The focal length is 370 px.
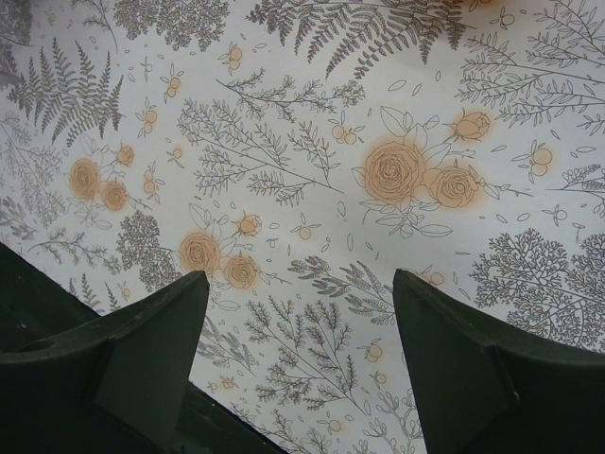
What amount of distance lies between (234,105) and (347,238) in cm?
13.7

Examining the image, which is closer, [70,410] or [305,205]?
[70,410]

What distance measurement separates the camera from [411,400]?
10.18 inches

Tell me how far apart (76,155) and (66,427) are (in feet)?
1.167

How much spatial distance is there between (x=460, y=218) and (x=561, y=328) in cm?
8.8

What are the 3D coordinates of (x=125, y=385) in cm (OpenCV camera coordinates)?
(-4.0, 3.4, 8.2)

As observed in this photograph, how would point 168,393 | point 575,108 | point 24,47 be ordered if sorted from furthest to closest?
point 24,47
point 575,108
point 168,393

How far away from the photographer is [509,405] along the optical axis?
0.065 metres

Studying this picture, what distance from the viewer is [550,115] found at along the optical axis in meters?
0.218

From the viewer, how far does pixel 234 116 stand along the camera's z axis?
29.1 centimetres

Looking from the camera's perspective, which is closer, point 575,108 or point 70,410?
point 70,410

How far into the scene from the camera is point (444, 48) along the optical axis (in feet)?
0.772

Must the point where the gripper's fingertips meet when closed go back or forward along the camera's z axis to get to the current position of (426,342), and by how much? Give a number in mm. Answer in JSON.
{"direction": "back", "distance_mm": 40}

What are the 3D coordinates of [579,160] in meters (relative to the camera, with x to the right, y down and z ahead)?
(0.161, -0.041, 0.214)

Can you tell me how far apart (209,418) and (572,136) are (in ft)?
1.123

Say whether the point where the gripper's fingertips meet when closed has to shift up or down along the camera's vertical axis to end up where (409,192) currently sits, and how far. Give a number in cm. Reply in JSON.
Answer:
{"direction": "up", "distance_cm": 4.5}

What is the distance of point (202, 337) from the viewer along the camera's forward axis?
1.041 feet

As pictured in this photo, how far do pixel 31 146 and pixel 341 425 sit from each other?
39.8 centimetres

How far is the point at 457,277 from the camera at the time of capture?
24.2cm

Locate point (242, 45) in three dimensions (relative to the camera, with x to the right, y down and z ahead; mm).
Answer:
(-47, -143, 285)

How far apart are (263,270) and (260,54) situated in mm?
166

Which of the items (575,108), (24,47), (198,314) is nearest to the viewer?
(198,314)

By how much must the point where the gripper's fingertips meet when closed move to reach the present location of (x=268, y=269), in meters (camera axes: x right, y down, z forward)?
(-0.025, 0.010, 0.141)

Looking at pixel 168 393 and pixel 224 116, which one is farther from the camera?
pixel 224 116

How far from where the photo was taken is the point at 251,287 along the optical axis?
0.297m

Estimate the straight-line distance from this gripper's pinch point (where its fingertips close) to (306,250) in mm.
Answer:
129

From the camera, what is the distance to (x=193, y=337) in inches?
5.15
